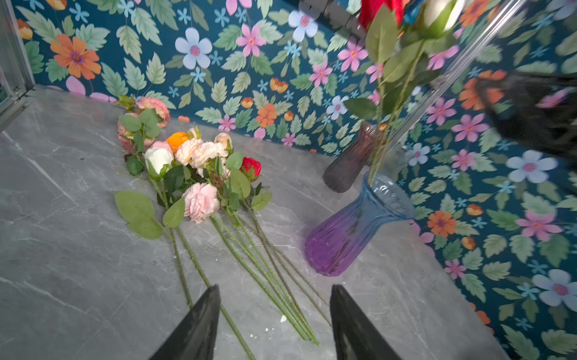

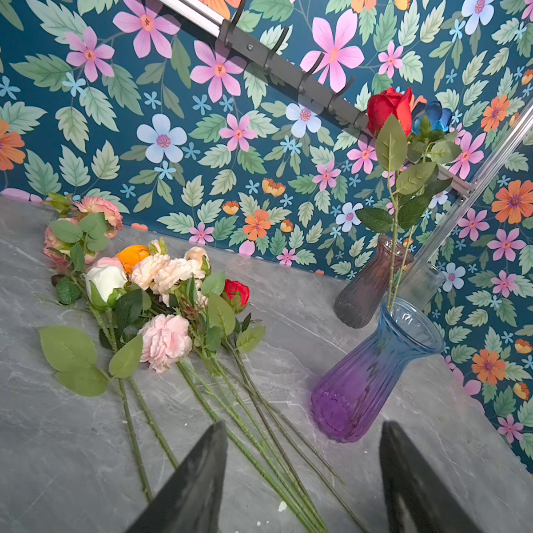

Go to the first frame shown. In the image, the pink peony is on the left.
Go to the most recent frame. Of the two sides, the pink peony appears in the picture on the left.
